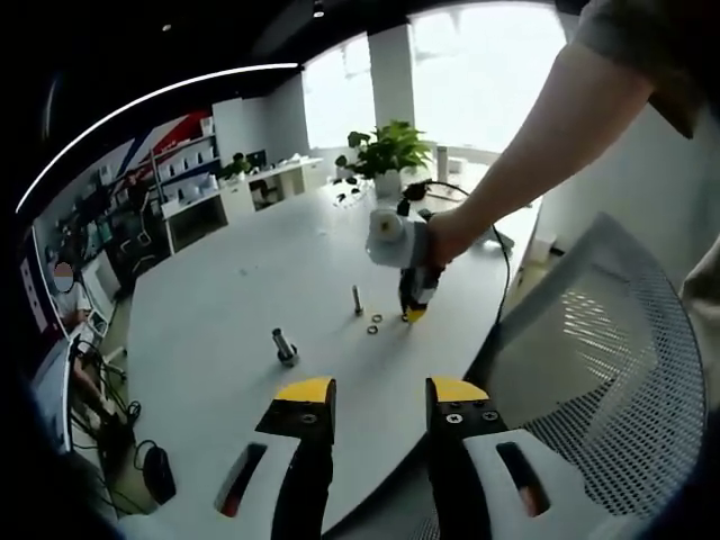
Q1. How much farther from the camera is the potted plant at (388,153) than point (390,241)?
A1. About 624mm.

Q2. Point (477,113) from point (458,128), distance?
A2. About 298mm.

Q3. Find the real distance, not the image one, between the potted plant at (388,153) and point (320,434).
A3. About 1005mm.

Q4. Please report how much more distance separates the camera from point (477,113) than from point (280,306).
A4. About 1423mm.

